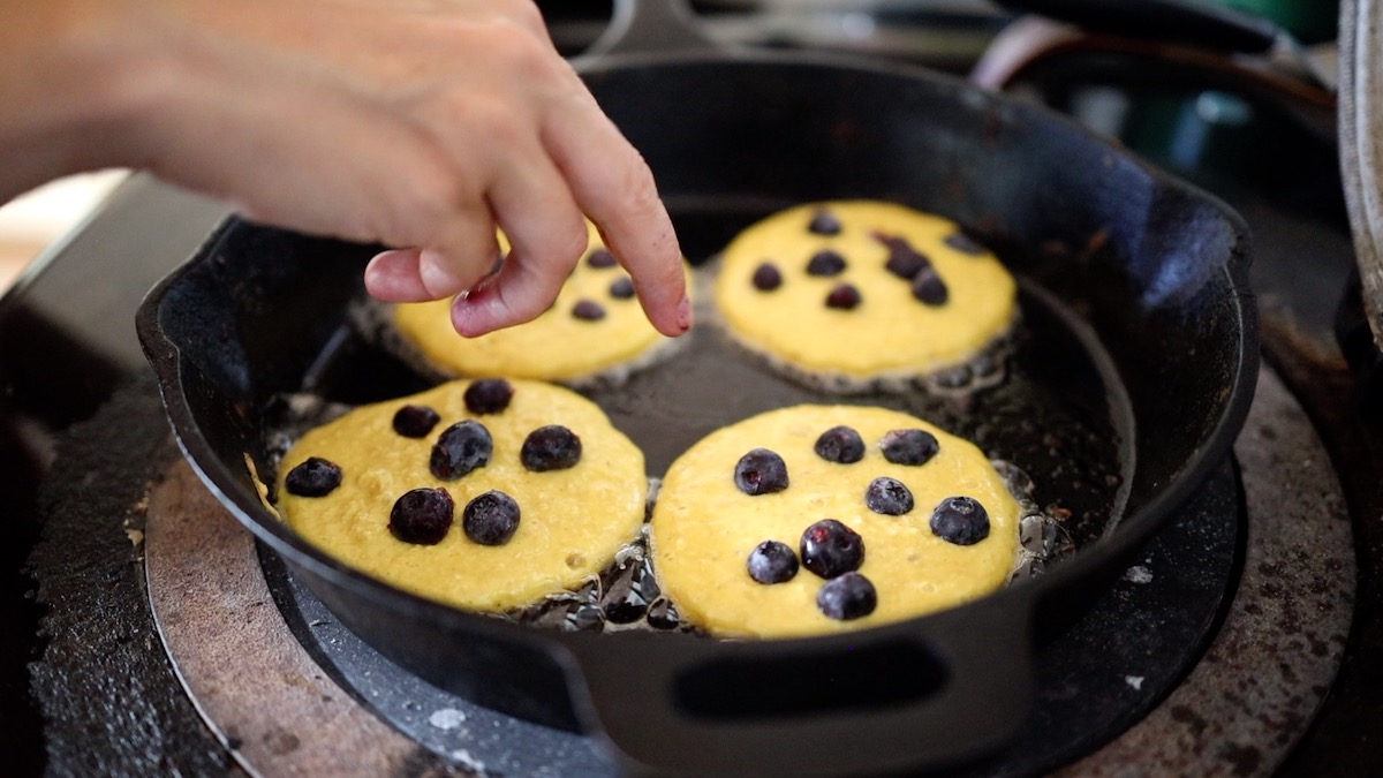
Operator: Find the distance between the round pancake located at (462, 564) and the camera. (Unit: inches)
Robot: 15.3 in
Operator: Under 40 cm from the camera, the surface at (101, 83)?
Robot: yes
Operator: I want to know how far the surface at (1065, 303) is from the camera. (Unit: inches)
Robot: 19.2 in
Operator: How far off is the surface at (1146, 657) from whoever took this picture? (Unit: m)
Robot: 0.362 m
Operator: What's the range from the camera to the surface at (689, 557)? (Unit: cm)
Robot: 39.3 cm
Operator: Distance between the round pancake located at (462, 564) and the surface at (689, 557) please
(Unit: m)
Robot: 0.054 m
